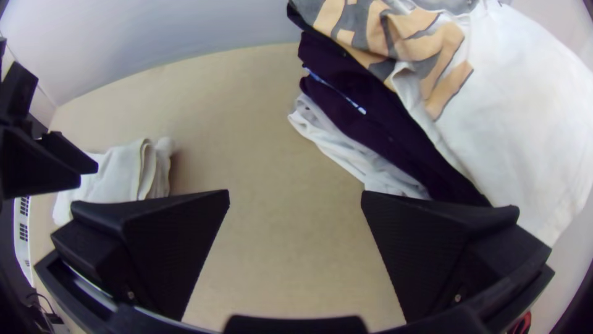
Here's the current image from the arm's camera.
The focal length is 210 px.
What's the depth of the surface at (172,193) in this frame? No need to be exact.
about 24 cm
The surface at (328,21) or the surface at (433,182): which one is nearer the camera?
the surface at (328,21)
How far apart are the surface at (433,182) and the surface at (306,244) in real space, point to point? No need to be exact.
about 14 cm
Give me the range from the camera to the surface at (328,208). No need to be exact.
about 23 cm
Measure how far the surface at (317,310) and the surface at (172,193) are from each other. No need to be exact.
about 23 cm
